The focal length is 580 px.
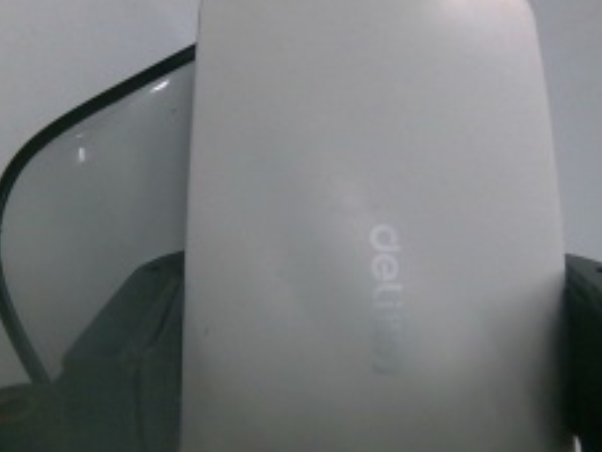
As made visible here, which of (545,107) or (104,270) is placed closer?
(545,107)

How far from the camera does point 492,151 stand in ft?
0.281

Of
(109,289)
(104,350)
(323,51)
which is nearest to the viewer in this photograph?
(104,350)

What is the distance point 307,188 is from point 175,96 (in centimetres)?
5.3

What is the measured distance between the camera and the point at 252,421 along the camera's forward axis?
0.252 ft

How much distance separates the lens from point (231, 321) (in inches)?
3.12

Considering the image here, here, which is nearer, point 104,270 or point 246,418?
point 246,418

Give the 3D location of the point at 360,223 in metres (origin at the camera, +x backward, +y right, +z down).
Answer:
(-0.081, 0.009, 0.000)

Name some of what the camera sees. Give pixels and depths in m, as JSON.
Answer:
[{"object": "white eraser", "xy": [373, 284], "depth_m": 0.080}]

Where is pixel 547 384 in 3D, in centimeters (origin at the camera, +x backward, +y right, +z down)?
(-8.0, 3.5, 2.3)

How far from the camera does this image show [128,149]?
11.9 cm

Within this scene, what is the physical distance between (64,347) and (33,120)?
0.324ft

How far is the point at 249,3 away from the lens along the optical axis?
0.090 meters

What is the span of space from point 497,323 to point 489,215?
0.052ft

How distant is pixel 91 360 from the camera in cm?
6.5

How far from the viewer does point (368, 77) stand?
0.087 m

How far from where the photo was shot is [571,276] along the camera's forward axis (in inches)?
3.30

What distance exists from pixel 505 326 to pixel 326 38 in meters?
0.050
